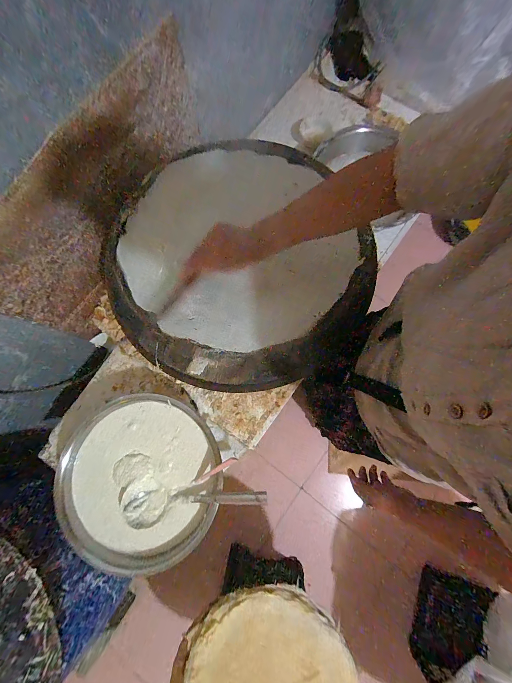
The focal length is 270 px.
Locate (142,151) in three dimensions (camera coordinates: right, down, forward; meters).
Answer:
(-0.264, -0.443, 0.636)

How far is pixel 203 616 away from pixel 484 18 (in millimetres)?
1771

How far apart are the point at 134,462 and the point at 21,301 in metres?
0.46

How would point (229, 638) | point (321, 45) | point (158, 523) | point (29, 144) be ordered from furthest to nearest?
point (321, 45), point (229, 638), point (158, 523), point (29, 144)

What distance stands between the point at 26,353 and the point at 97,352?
0.24m

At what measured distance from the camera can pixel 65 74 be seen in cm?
44.7

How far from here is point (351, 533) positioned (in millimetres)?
1175

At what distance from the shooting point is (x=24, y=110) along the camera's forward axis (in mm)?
434

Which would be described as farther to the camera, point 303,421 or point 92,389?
point 303,421

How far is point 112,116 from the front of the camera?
54.6cm

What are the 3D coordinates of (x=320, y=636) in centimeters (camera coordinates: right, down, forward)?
(17.5, 80.4, 74.6)

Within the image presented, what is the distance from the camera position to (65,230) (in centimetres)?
60.0

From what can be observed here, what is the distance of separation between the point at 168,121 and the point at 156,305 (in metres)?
0.48

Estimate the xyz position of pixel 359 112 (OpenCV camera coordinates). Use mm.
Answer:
(356, -786, 937)

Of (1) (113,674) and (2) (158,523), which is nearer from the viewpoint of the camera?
(2) (158,523)

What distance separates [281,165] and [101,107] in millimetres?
362

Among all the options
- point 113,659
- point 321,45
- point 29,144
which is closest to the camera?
point 29,144

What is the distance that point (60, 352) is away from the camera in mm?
855

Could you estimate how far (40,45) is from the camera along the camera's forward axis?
1.325 feet

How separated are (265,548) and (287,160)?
1.46 m

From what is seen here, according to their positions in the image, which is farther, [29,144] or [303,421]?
[303,421]

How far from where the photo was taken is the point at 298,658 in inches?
29.27

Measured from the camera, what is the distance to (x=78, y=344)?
0.90 metres
